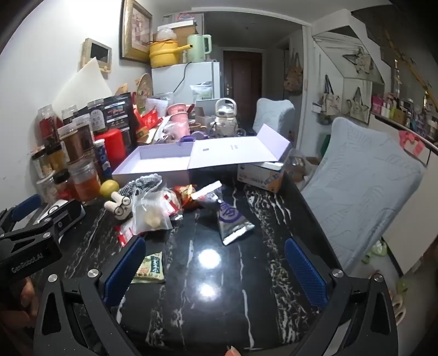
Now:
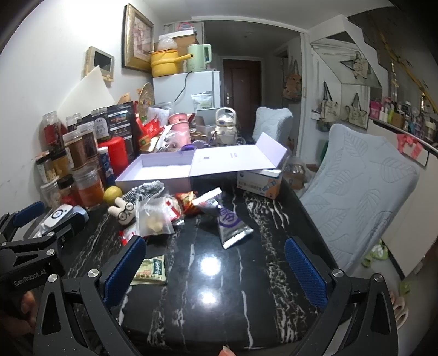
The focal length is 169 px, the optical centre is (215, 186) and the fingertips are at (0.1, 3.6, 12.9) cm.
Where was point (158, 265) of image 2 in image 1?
[156, 263]
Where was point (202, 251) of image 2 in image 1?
[201, 247]
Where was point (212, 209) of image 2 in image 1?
[211, 203]
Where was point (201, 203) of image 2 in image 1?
[200, 197]
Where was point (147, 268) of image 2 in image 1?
[144, 265]
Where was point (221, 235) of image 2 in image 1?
[222, 231]
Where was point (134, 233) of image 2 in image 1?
[131, 229]
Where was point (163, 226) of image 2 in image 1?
[161, 221]
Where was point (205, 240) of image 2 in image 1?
[205, 236]
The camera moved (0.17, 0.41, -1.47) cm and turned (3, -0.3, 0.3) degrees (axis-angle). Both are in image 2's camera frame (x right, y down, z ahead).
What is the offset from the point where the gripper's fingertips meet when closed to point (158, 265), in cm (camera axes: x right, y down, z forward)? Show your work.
Match in image 1: (156, 263)
Lens distortion: too large to triangulate
Depth by eye: about 25.0 cm
Right of the camera: about -9.5 cm
Down from the camera: about 13.2 cm
From the fingertips = (right, down, depth) - fingertips = (-9.5, 13.2, 25.0) - (0.1, 3.6, 12.9) = (-9.6, 9.6, 12.1) cm
Between the fingers? no
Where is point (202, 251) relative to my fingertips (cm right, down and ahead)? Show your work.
Match in image 1: (201, 247)
Lens distortion: small
Without the rotation = (201, 247) rotated by (-3, 0.3, -0.3) degrees = (202, 257)
Disparity in y = 257 - 251 = 6 px, too small to triangulate
Depth by eye: about 29.2 cm
Right of the camera: about -2.5 cm
Down from the camera: about 11.8 cm
From the fingertips = (right, down, depth) - fingertips = (-2.5, 11.8, 29.2) - (0.1, 3.6, 12.9) = (-2.6, 8.2, 16.3) cm
Between the fingers? no
